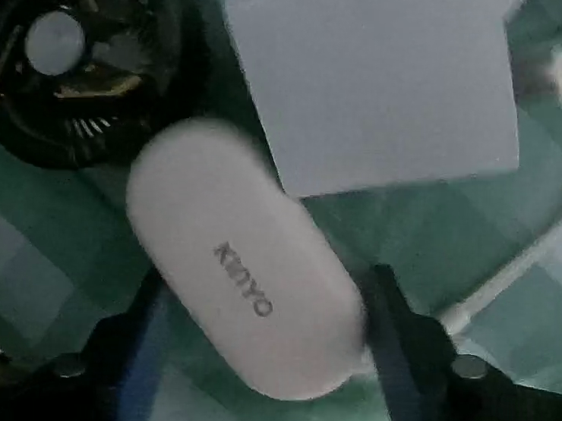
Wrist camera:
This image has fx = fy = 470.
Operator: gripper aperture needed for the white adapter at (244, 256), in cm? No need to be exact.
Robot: 4 cm
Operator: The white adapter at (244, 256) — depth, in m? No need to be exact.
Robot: 0.10 m
